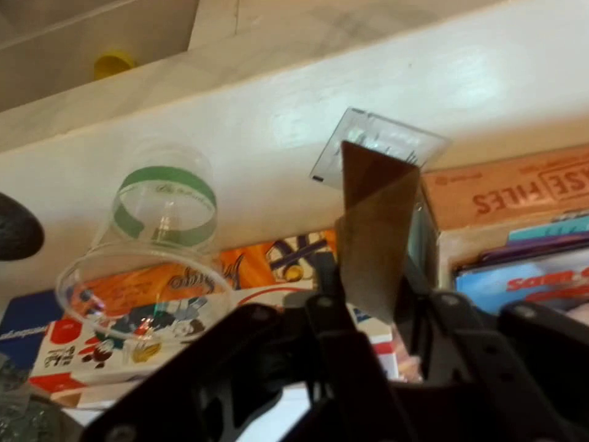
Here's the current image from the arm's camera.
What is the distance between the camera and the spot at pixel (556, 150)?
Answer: 31.1 cm
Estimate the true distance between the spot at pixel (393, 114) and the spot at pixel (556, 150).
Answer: 12.0 cm
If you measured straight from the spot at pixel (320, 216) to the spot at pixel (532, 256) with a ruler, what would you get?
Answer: 14.8 cm
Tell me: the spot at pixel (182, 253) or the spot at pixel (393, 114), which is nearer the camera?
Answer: the spot at pixel (182, 253)
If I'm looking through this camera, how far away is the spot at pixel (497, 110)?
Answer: 28.5 cm
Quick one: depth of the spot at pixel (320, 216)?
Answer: 35.2 cm
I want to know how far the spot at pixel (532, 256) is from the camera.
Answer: 30.3 cm
